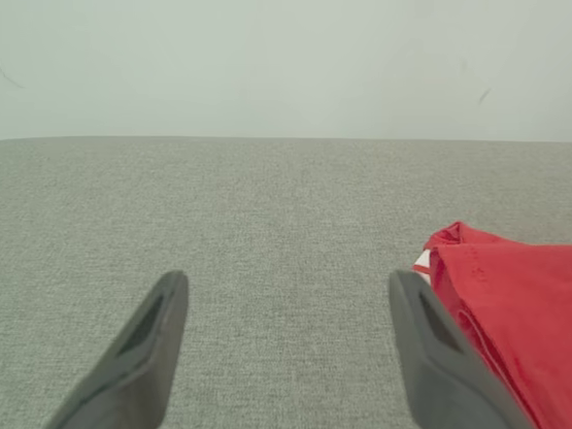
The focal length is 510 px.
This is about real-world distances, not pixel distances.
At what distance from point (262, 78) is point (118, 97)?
18.0cm

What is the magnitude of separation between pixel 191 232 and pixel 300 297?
0.294 feet

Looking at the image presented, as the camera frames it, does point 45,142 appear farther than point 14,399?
Yes

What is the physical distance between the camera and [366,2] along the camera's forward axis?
1.962ft

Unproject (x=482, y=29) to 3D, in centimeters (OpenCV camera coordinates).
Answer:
(23.3, -21.7, 61.2)

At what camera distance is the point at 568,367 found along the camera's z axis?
18.6 cm

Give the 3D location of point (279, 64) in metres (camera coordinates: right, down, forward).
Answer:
(-0.006, -0.179, 0.626)

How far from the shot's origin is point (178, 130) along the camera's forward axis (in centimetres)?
65.5

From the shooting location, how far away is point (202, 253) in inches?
11.38

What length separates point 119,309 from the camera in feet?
0.81

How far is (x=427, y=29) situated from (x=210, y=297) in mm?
485

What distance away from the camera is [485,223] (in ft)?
1.05

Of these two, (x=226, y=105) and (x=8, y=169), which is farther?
(x=226, y=105)

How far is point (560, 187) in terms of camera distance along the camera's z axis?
371 mm

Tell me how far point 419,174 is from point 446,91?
29.9 centimetres

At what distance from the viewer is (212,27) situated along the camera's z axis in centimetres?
60.6

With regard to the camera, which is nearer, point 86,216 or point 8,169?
point 86,216

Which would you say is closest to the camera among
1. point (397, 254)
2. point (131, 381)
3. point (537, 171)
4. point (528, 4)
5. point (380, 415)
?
point (131, 381)

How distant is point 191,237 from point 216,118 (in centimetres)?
37.5

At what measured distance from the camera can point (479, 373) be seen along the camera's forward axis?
76 mm

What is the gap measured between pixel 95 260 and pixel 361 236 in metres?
0.16

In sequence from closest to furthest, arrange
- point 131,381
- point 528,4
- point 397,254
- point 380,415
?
point 131,381 < point 380,415 < point 397,254 < point 528,4

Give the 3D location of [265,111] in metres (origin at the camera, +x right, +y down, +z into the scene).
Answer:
(-0.025, -0.128, 0.650)
